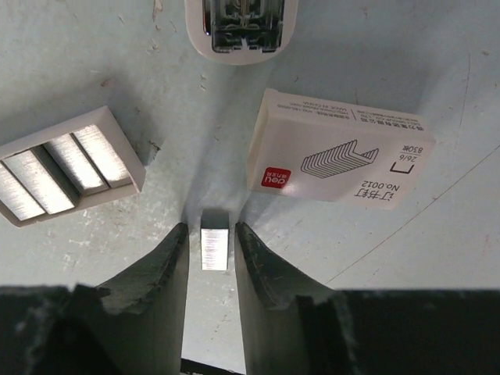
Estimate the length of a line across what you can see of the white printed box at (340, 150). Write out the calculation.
Actual size ≈ 3.3 cm
Opposite edges: (332, 201), (349, 104)
Size in the image = sqrt((349 - 332)^2 + (201 - 104)^2) = 98 px
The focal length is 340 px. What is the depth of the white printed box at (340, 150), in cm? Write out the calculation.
Distance from the camera = focal length * actual size / size in the image = 340 * 3.3 / 98 = 11.4 cm
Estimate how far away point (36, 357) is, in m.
0.031
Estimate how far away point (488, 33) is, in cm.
9.9
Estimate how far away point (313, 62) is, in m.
0.104
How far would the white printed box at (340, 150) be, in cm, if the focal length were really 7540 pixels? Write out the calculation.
Distance from the camera = focal length * actual size / size in the image = 7540 * 3.3 / 98 = 253.9 cm
